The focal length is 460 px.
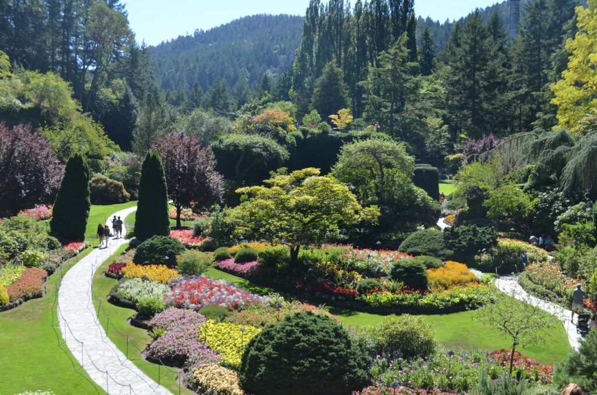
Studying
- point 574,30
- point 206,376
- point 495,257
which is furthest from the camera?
point 574,30

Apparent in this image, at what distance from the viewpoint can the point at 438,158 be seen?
197 feet

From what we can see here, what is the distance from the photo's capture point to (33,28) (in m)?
65.6

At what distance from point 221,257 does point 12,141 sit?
15053mm

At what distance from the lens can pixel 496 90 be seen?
5491 centimetres

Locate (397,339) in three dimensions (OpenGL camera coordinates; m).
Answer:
(2.66, -3.83, -12.49)

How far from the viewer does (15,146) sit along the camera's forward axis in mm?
27156

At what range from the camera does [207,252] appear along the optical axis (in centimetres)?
2369

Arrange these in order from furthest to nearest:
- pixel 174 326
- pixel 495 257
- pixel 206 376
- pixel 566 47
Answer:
1. pixel 566 47
2. pixel 495 257
3. pixel 174 326
4. pixel 206 376

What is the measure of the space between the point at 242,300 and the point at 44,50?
65.1 meters

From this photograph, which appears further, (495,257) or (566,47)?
(566,47)

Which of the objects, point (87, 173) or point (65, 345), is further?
point (87, 173)

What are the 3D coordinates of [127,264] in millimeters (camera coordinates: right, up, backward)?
(-7468, -2949, -20359)

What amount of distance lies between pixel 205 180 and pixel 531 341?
2219 centimetres

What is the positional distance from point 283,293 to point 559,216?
1623cm

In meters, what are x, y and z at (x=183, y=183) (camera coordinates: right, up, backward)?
(-7.19, 0.89, -29.05)

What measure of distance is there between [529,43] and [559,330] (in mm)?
54796

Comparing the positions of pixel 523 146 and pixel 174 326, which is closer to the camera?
pixel 174 326

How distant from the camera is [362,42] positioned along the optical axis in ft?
232

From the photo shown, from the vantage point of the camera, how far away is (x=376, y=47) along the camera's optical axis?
6825 cm

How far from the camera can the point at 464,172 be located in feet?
112

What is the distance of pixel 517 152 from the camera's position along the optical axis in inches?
1183

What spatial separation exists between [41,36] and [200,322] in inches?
2646
